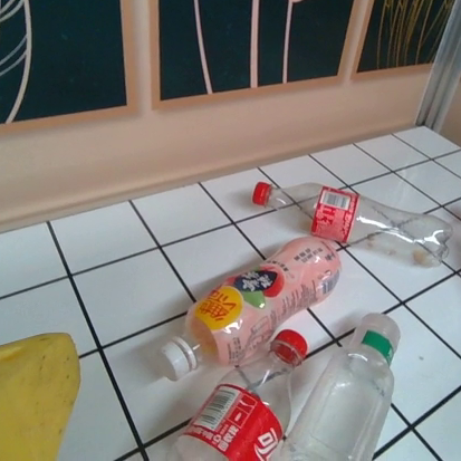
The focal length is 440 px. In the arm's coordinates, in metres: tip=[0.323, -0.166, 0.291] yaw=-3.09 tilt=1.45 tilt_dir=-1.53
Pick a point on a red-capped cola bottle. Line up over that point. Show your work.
Red-capped cola bottle: at (234, 416)
Spot straight below the gripper: below the image
Offset right in the image ≈ 0.000 m
Offset up in the image ≈ 0.108 m
Image right, in the arm's axes = (cos(yaw), sin(yaw)) = (cos(-3.09), sin(-3.09)) = (-0.999, -0.052)
Image up, in the arm's axes = (-sin(yaw), cos(yaw)) = (0.052, -0.999)
Move = offset right · image right + offset up · image up = 0.000 · (-0.999, -0.052) + 0.108 · (0.052, -0.999) = (0.006, -0.108) m
Goal = tip + move = (0.323, -0.166) + (0.006, -0.108) = (0.329, -0.274) m
Distance to move = √(0.006² + (-0.108)²) = 0.108 m
Lined up before moving (within 0.02 m)? 0.108 ≥ 0.02, so no
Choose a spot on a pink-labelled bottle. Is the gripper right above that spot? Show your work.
Pink-labelled bottle: at (262, 299)
Spot straight below the gripper: below the image
Offset right in the image ≈ 0.016 m
Offset up in the image ≈ 0.214 m
Image right, in the arm's axes = (cos(yaw), sin(yaw)) = (cos(-3.09), sin(-3.09)) = (-0.999, -0.052)
Image up, in the arm's axes = (-sin(yaw), cos(yaw)) = (0.052, -0.999)
Move = offset right · image right + offset up · image up = 0.016 · (-0.999, -0.052) + 0.214 · (0.052, -0.999) = (-0.005, -0.215) m
Goal = tip + move = (0.323, -0.166) + (-0.005, -0.215) = (0.318, -0.381) m
Distance to move = √((-0.005)² + (-0.215)²) = 0.215 m
Lined up (within 0.02 m)? 0.215 ≥ 0.02, so no
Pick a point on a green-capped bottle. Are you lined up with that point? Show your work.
Green-capped bottle: at (346, 389)
Spot straight below the gripper: below the image
Offset right in the image ≈ 0.084 m
Offset up in the image ≈ 0.143 m
Image right, in the arm's axes = (cos(yaw), sin(yaw)) = (cos(-3.09), sin(-3.09)) = (-0.999, -0.052)
Image up, in the arm's axes = (-sin(yaw), cos(yaw)) = (0.052, -0.999)
Move = offset right · image right + offset up · image up = 0.084 · (-0.999, -0.052) + 0.143 · (0.052, -0.999) = (-0.076, -0.147) m
Goal = tip + move = (0.323, -0.166) + (-0.076, -0.147) = (0.247, -0.313) m
Distance to move = √((-0.076)² + (-0.147)²) = 0.165 m
Lined up (within 0.02 m)? 0.165 ≥ 0.02, so no
